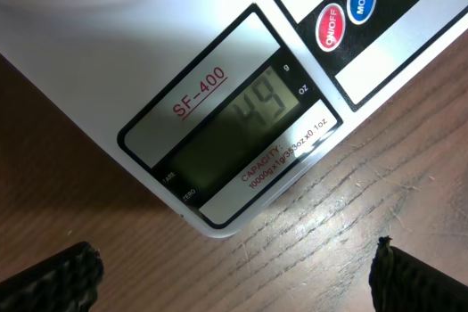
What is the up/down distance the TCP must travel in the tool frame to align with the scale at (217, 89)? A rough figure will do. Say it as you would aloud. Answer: Up: five centimetres
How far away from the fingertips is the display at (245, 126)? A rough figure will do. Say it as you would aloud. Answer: Five centimetres
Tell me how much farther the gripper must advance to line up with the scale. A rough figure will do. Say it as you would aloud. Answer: Three centimetres
